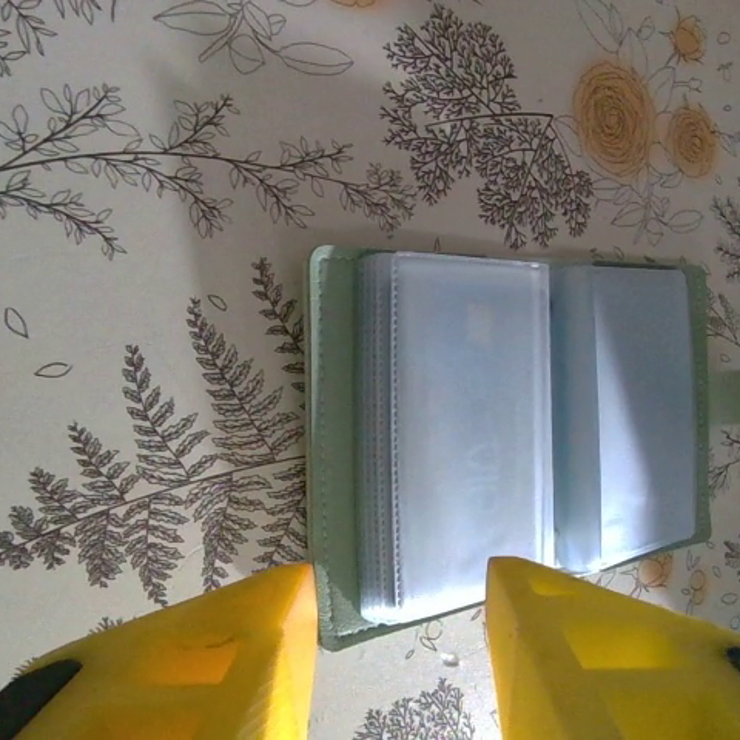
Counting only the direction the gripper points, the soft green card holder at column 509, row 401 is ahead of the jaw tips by 0.082m.
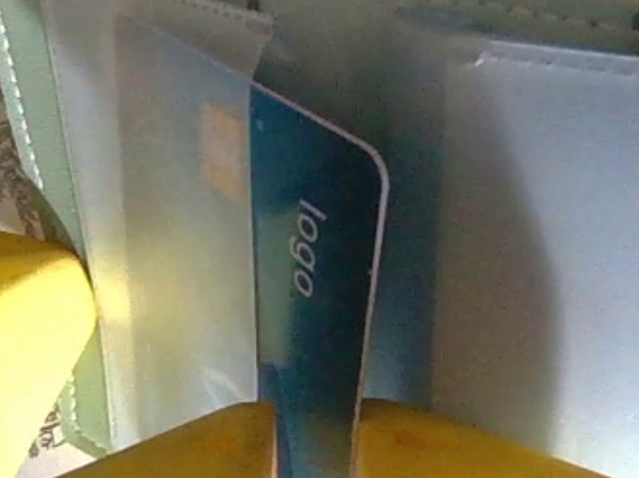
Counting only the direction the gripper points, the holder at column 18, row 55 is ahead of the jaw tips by 0.048m.
